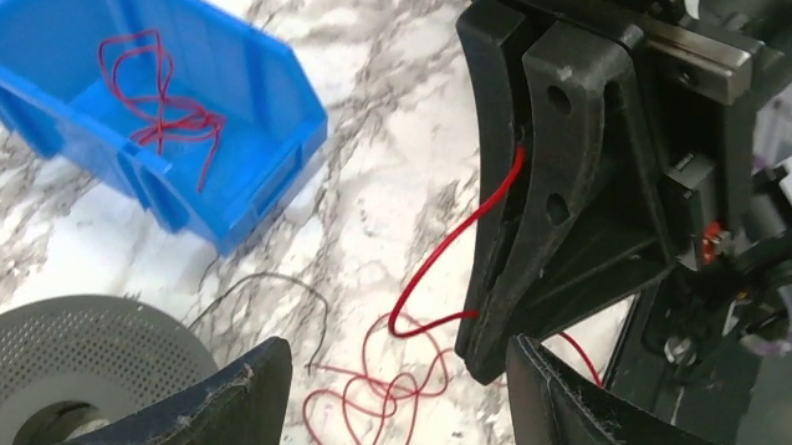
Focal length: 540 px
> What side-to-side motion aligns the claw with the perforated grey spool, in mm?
214 to the left
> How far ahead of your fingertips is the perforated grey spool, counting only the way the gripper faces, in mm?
113
